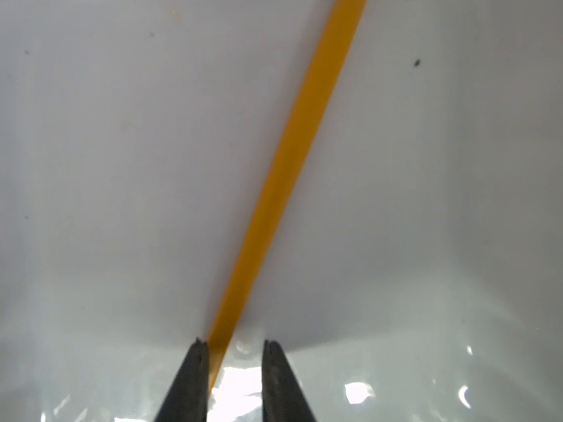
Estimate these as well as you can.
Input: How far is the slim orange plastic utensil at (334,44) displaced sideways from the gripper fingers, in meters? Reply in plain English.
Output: Lining my fingers up with the slim orange plastic utensil at (334,44) takes a sideways move of 0.027 m to the right.
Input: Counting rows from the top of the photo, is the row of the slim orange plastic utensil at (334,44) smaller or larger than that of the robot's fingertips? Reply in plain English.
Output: The row number is smaller for the slim orange plastic utensil at (334,44).
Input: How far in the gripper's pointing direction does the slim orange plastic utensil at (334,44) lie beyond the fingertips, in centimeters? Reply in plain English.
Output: The approach depth from the fingertips to the slim orange plastic utensil at (334,44) is about 2.8 cm.
